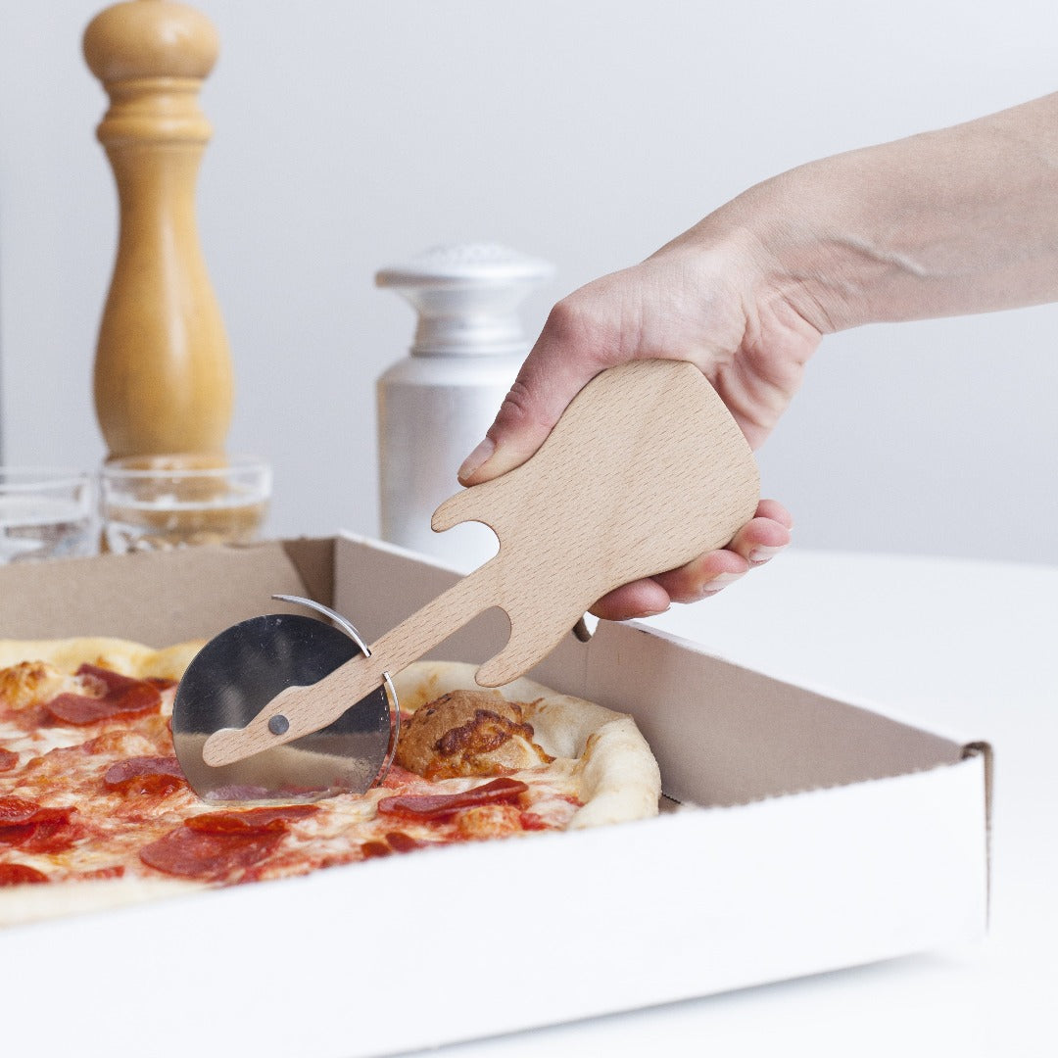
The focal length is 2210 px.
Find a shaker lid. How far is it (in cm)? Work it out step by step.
Pixel: (467, 298)
Opposite edges: (379, 285), (553, 274)
Span in pixels = √((553 − 379)² + (285 − 274)²) = 174 px
Actual span ≈ 7.5 cm
Depth = focal length × actual span / span in pixels = 2210 × 7.5 / 174 = 95.3 cm
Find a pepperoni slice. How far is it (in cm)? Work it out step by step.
Pixel: (451, 800)
Opposite edges: (379, 811), (528, 788)
Span in pixels = √((528 − 379)² + (811 − 788)²) = 151 px
Actual span ≈ 4.5 cm
Depth = focal length × actual span / span in pixels = 2210 × 4.5 / 151 = 65.9 cm
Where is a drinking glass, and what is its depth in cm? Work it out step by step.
Pixel: (182, 501)
Opposite edges: (100, 506), (271, 492)
Span in pixels = √((271 − 100)² + (506 − 492)²) = 172 px
Actual span ≈ 7.4 cm
Depth = focal length × actual span / span in pixels = 2210 × 7.4 / 172 = 95.1 cm
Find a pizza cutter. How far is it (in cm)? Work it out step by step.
Pixel: (542, 576)
Opposite edges: (190, 779), (732, 419)
Span in pixels = √((732 − 190)² + (779 − 419)²) = 651 px
Actual span ≈ 20.3 cm
Depth = focal length × actual span / span in pixels = 2210 × 20.3 / 651 = 68.9 cm
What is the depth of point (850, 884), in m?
0.565
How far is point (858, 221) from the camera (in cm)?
75.9
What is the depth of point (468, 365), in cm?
94.5
